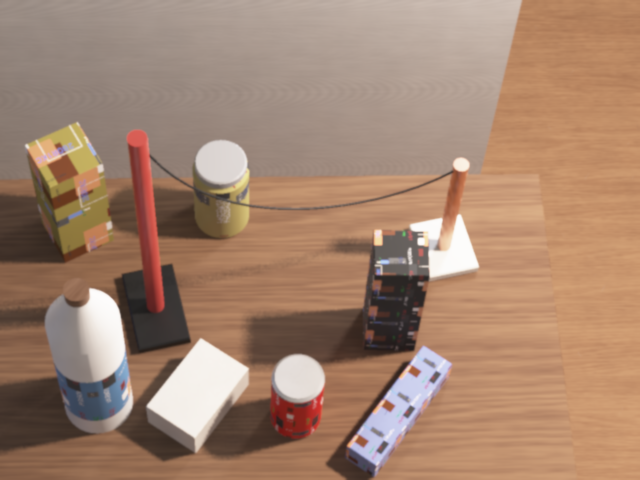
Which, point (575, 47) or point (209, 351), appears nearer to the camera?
point (209, 351)

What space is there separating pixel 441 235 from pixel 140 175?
19.79 inches

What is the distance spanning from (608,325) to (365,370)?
3.204 feet

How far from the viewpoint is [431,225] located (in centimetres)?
218.2

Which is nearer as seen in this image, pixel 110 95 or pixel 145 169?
pixel 145 169

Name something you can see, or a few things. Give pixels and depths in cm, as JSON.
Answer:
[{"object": "box", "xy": [398, 411], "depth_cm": 201.1}]

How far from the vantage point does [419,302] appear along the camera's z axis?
1.98m

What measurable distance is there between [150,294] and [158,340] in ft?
0.22

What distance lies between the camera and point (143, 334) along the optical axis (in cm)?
208.0

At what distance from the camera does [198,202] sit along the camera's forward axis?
2.12m

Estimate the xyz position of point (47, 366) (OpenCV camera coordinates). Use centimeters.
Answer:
(-36.0, 16.7, 206.7)

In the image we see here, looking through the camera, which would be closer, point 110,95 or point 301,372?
point 301,372

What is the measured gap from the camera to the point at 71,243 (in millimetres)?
2113

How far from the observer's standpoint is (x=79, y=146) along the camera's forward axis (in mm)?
2009

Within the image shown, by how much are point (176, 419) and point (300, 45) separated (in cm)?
76.6

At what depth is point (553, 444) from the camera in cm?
204.0

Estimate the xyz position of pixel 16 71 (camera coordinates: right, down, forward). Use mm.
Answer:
(-492, -273, 2536)

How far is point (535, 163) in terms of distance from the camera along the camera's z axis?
310.8 centimetres
